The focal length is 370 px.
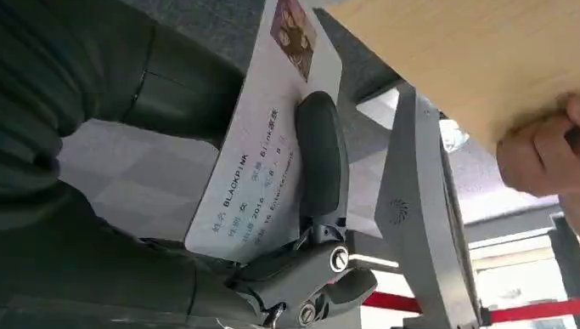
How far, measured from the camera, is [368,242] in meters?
3.327

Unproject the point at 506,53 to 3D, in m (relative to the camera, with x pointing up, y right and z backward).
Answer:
(0.080, 0.156, -0.256)

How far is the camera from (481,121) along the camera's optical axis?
13.13 inches

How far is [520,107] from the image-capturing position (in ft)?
1.033

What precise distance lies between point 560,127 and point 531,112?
31mm

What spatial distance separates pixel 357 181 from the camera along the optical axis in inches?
93.52

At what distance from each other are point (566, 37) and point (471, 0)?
0.087m

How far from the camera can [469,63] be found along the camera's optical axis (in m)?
0.265

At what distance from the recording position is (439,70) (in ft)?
0.888

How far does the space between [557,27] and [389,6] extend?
0.120m

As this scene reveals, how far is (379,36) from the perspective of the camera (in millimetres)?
241

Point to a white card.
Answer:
(254, 167)

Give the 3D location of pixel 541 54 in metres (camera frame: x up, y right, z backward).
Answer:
(0.080, 0.184, -0.257)

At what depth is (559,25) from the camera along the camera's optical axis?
23.4 cm

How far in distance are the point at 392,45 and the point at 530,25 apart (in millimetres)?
91
